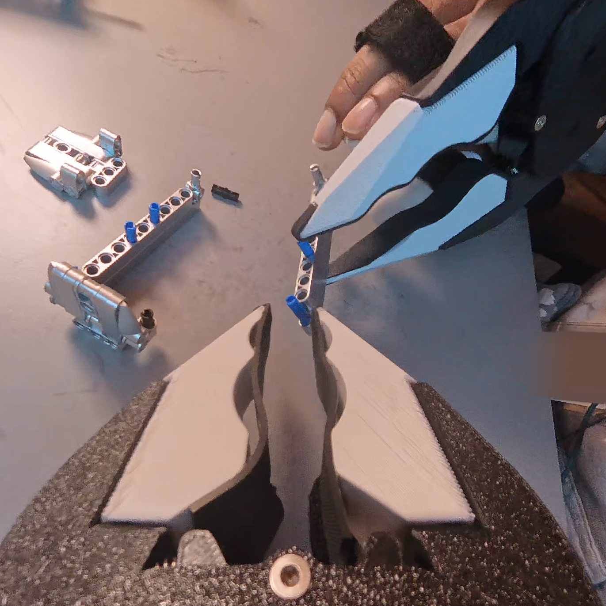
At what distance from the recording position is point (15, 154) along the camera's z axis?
18.7 cm

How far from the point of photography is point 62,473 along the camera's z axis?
0.07m

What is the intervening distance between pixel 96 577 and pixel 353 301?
182 mm

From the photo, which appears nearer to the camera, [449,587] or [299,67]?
[449,587]

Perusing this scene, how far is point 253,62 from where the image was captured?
1.001 ft

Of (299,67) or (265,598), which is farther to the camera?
(299,67)

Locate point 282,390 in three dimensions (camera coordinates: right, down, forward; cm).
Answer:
(-1.0, 4.5, 16.9)

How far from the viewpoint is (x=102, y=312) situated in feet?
0.43

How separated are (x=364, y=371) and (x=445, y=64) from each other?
4.62 inches

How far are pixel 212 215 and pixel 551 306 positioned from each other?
0.28m

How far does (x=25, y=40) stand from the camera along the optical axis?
0.23m

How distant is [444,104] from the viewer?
14.5 cm

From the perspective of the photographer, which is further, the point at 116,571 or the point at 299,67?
the point at 299,67

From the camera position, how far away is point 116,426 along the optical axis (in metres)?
0.08

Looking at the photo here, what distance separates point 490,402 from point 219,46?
31.9 cm

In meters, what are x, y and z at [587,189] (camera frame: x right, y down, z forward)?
(1.563, -0.584, 2.095)

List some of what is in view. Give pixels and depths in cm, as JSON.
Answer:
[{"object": "silver end block", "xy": [123, 268], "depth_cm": 16.7}, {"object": "small black pin", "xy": [225, 192], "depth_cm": 21.7}]

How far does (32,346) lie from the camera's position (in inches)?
5.59
